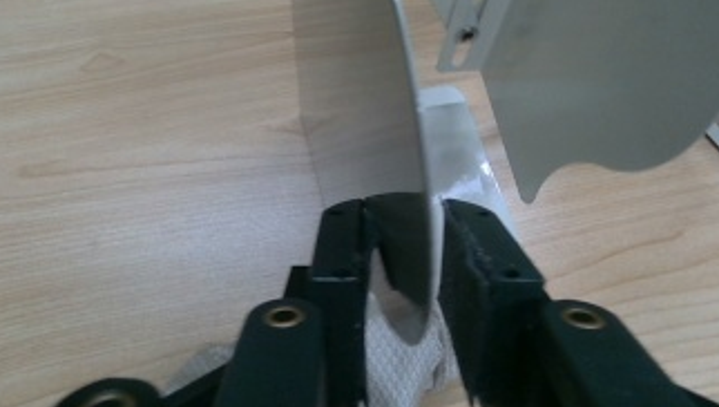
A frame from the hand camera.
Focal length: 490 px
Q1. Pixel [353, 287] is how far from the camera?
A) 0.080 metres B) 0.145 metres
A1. A

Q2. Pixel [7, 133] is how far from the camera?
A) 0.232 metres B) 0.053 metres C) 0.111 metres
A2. A

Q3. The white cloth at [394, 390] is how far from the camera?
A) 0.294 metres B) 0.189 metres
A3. B

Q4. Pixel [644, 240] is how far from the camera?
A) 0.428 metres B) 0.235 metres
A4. B

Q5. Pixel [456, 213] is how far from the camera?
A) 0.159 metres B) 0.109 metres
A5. B

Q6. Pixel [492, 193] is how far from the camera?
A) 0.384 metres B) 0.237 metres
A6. B

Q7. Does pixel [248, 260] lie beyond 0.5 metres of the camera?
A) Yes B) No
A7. B

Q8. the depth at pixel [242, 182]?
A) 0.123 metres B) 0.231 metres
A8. B

